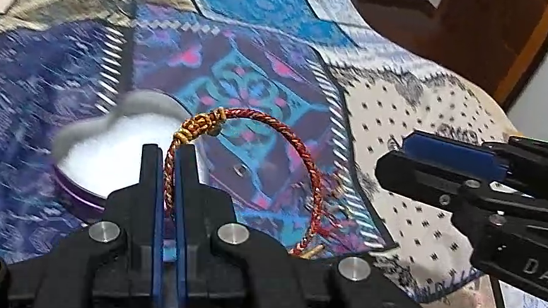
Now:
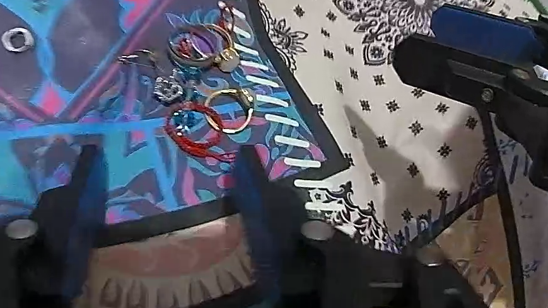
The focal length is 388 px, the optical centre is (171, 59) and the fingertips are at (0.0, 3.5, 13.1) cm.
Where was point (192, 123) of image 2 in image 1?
[322, 220]
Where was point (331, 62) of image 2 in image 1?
[392, 198]
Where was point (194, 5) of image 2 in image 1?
[323, 163]
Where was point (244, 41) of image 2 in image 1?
[347, 184]
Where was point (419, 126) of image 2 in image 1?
[439, 233]
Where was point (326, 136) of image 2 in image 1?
[386, 234]
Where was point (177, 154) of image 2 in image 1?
[315, 234]
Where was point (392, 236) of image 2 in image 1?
[420, 288]
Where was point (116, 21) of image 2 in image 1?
[288, 167]
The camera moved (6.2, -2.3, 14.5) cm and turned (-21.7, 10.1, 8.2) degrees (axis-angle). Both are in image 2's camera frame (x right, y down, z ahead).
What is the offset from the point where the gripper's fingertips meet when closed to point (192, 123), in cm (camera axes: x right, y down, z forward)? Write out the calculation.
In image 1: (322, 220)
Lens distortion: too large to triangulate
Estimated depth ≈ 14.3 cm
Right of the camera = (x − centre x) × depth ÷ focal length = (192 − 171) × 14.3 ÷ 388 = 0.8 cm
Down from the camera = (y − centre y) × depth ÷ focal length = (123 − 59) × 14.3 ÷ 388 = 2.4 cm
Offset = (right, down, depth) − fingertips = (0.8, 2.4, 14.3) − (0.0, 3.5, 13.1) = (0.8, -1.1, 1.2) cm
Would the fingertips close on that exact spot? maybe
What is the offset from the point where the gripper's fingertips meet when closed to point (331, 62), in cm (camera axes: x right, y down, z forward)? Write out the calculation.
In image 1: (392, 198)
Lens distortion: too large to triangulate
Estimated depth ≈ 17.7 cm
Right of the camera ≈ 7.8 cm
Down from the camera ≈ 0.2 cm
Offset = (right, down, depth) − fingertips = (7.8, 0.2, 17.7) − (0.0, 3.5, 13.1) = (7.8, -3.3, 4.6) cm
Would the fingertips close on that exact spot? no
